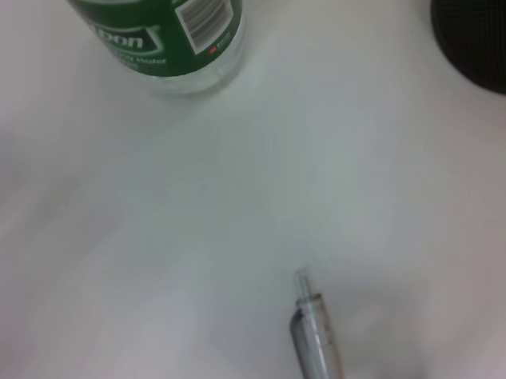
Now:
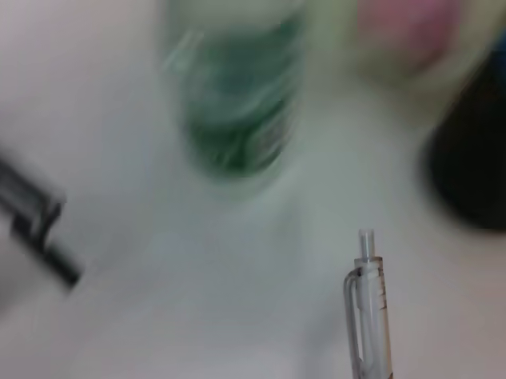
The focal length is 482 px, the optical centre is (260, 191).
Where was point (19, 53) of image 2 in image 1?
out of view
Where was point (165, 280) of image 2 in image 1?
[127, 195]
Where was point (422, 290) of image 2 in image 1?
[465, 163]
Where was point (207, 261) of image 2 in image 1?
[177, 165]
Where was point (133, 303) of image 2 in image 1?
[92, 230]
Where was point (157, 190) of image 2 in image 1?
[95, 77]
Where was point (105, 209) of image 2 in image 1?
[30, 112]
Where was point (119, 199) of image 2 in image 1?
[46, 96]
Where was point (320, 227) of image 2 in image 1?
[322, 97]
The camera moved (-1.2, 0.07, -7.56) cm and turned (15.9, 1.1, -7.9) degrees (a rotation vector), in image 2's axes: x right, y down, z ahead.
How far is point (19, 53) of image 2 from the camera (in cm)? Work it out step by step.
Match in image 1: out of view, so can't triangulate
Depth ≈ 34.4 cm
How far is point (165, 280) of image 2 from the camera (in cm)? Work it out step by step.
Match in image 1: (127, 195)
Lens distortion: small
Without the rotation = (127, 195) rotated by (-15.9, -1.1, 7.9) degrees = (103, 312)
Parallax in x = 103 - 165 = -62 px
Pixels from centre = 103 - 260 = -157 px
Depth = (focal length · move right - pixels from centre · move ahead) / parallax = (482 · (-1.2) - (-157) · (-7.56)) / (-62) = (-578.4 - 1186.92) / (-62) = -1765.32 / (-62) = 28.5 cm
